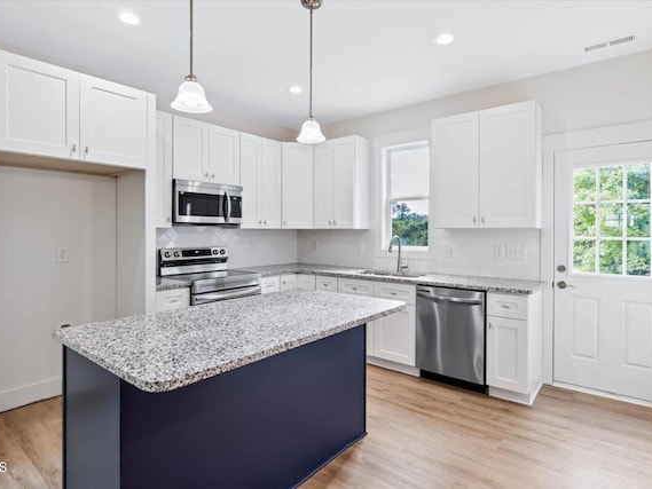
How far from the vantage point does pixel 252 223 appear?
4152mm

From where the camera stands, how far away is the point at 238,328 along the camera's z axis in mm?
1671

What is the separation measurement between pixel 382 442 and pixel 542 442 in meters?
1.02

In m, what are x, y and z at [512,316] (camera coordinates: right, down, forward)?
(1.45, 0.56, 2.94)

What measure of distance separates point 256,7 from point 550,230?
2848 millimetres

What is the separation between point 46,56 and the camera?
9.85 feet

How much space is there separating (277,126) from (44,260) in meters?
2.93

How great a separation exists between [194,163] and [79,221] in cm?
107

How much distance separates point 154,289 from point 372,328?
6.63 feet

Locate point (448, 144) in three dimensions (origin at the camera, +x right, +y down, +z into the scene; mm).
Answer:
(1139, -925, 3520)

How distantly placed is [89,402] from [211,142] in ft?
9.15

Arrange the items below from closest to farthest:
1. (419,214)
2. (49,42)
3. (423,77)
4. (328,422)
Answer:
(328,422)
(49,42)
(423,77)
(419,214)

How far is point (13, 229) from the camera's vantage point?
2887mm

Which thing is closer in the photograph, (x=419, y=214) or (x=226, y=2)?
(x=226, y=2)

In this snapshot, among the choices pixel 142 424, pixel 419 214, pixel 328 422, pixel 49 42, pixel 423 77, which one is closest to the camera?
pixel 142 424

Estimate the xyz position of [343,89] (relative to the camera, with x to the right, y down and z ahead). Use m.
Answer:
(0.17, -1.49, 3.69)

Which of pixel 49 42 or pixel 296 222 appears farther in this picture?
pixel 296 222

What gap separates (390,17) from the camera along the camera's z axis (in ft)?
8.00

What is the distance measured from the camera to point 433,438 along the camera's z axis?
8.09ft

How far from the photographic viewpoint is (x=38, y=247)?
9.92ft

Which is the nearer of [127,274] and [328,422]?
[328,422]

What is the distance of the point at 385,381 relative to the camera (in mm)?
3436

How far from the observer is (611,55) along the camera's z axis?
291cm
